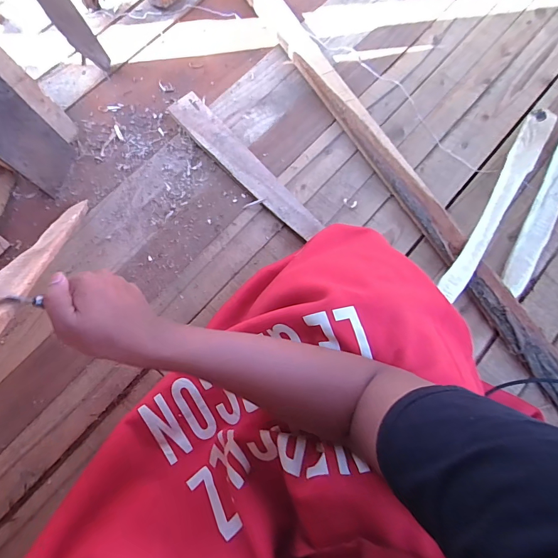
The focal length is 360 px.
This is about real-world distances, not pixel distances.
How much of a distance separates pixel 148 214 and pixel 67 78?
1.137 feet

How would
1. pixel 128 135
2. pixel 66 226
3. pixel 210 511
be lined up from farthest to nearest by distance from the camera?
pixel 128 135 → pixel 66 226 → pixel 210 511

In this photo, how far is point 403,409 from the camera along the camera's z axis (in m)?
0.312

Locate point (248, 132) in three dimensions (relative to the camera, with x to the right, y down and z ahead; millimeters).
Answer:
(-64, -279, 682)

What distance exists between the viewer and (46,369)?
1.710 ft

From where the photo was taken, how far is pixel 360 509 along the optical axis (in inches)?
14.50

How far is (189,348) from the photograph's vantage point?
35.0 cm

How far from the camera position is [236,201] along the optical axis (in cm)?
63.9

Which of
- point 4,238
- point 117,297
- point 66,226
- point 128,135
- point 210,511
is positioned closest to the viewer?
point 117,297

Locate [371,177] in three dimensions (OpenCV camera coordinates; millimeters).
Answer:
(162, -186, 687)

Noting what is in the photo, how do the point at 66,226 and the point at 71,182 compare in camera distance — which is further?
the point at 71,182

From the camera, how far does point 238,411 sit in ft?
1.589

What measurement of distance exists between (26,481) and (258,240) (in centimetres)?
50.6

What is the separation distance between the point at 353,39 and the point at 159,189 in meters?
0.504

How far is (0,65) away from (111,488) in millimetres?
609

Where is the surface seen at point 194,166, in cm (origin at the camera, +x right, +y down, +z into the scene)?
(-16.2, -20.9, 65.0)

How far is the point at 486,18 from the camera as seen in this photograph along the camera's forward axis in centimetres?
81.1

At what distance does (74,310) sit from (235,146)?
43.7 centimetres

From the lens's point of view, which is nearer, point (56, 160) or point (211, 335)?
point (211, 335)

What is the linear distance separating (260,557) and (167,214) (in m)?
0.504

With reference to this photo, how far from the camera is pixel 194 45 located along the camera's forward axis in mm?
720

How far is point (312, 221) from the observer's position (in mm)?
635

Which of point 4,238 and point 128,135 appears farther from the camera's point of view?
point 128,135
